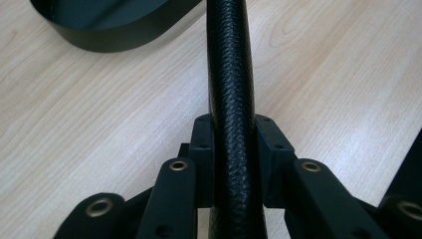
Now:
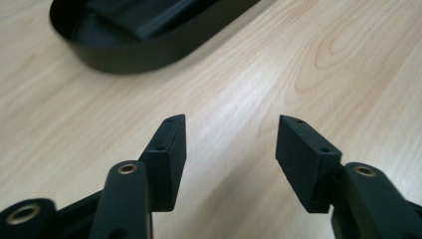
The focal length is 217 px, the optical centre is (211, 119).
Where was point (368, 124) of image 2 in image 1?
[303, 94]
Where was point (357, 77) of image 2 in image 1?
[301, 55]
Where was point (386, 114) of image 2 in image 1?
[317, 85]
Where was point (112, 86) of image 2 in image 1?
[97, 62]
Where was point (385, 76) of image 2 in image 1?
[322, 54]
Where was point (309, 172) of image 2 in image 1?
on the gripper
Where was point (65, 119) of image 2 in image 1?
[58, 93]
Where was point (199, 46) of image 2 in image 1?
[172, 25]
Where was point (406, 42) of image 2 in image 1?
[343, 24]
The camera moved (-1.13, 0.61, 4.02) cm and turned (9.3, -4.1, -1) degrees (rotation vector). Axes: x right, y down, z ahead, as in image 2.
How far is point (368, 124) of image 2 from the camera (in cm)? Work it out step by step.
In image 1: (303, 94)
Lens distortion: small
Corrected for the turn = (303, 94) rotated by (-9.3, 4.1, 1) degrees = (322, 131)
Shift in x = 322 - 368 = -46 px
Pixels from centre = 322 - 211 = 111 px
Depth = (focal length * move right - pixels from centre * move ahead) / shift = (217 * (-1.13) - 111 * 4.02) / (-46) = (-245.21 - 446.22) / (-46) = -691.43 / (-46) = 15.0 cm
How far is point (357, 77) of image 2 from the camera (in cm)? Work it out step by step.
In image 1: (301, 55)
Lens distortion: small
Corrected for the turn = (301, 55) rotated by (-9.3, 4.1, 1) degrees = (317, 92)
Shift in x = 317 - 357 = -40 px
Pixels from centre = 317 - 211 = 106 px
Depth = (focal length * move right - pixels from centre * move ahead) / shift = (217 * (-1.13) - 106 * 4.02) / (-40) = (-245.21 - 426.12) / (-40) = -671.33 / (-40) = 16.8 cm
